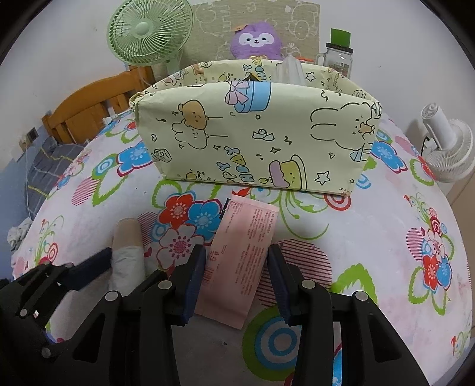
Question: If a depth map placed the pink packet @ (241, 241) at the distance where the purple plush really is, would the mapped distance for the pink packet @ (241, 241) be too high or too low?
[A] too high
[B] too low
Answer: A

Question: If the arm drove the camera straight at either of the purple plush or the pink packet @ (241, 241) at the same speed, which would leave more time to stop before impact?
[A] the purple plush
[B] the pink packet
Answer: A

Question: Which one is the better candidate to be covered up by placing the other over it, the open-topped pale green cartoon bag @ (234, 126) or the pink packet @ (241, 241)?
[A] the pink packet
[B] the open-topped pale green cartoon bag
Answer: A

Question: If one were laid flat on top of the other, which could completely hide the other from above, the pink packet @ (241, 241) or the open-topped pale green cartoon bag @ (234, 126)?
[A] the pink packet
[B] the open-topped pale green cartoon bag
Answer: B

